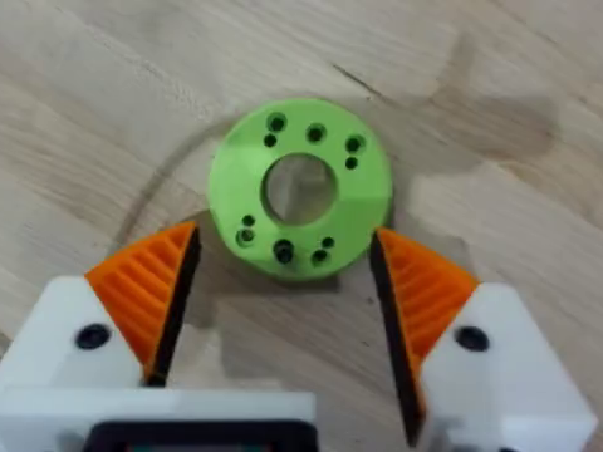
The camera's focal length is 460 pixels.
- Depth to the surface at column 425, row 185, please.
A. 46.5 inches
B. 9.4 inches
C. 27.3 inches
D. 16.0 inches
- B.
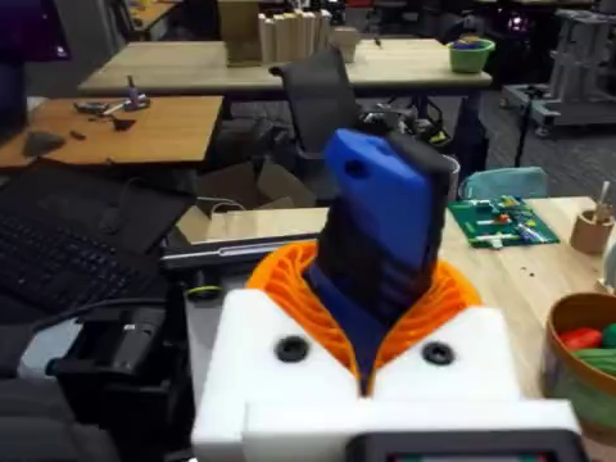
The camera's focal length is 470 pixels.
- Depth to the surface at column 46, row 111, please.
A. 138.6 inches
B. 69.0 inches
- B.
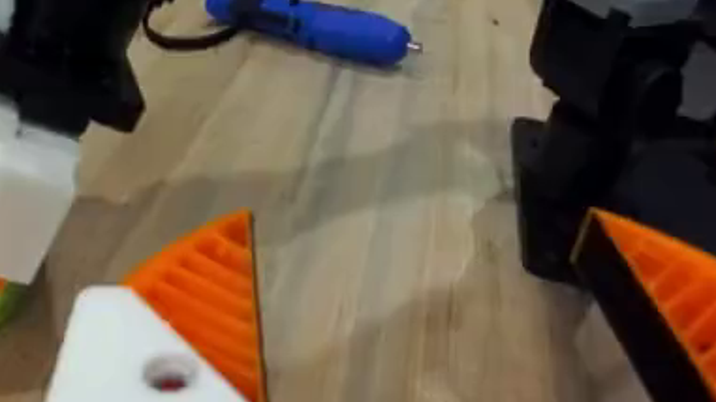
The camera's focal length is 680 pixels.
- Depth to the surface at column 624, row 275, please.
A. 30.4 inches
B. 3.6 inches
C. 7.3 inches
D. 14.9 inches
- C.
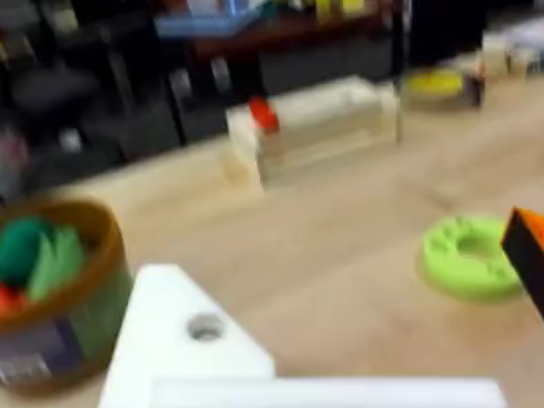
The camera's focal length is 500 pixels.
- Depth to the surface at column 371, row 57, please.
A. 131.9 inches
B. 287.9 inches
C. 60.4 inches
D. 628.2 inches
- A.
